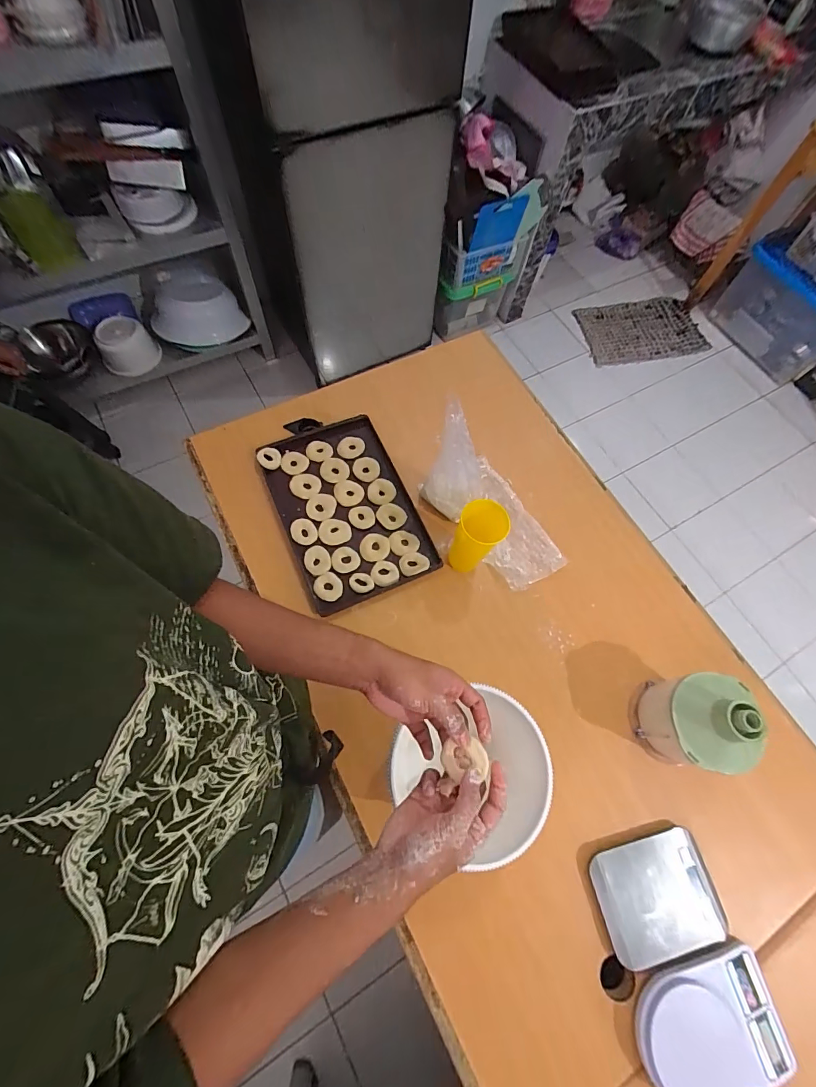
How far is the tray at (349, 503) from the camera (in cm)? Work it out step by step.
Endpoints: (302, 419), (380, 595)
Actual size ≈ 37.8 cm
Size in the image = sqrt((380 - 302)^2 + (595 - 419)^2) = 193 px
Focal length ≈ 420 px
Distance from the camera = focal length * actual size / size in the image = 420 * 37.8 / 193 = 82.3 cm
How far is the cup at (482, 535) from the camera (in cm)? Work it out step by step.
Endpoints: (448, 564), (505, 508)
Actual size ≈ 13.4 cm
Size in the image = sqrt((505 - 448)^2 + (564 - 508)^2) = 80 px
Distance from the camera = focal length * actual size / size in the image = 420 * 13.4 / 80 = 70.3 cm
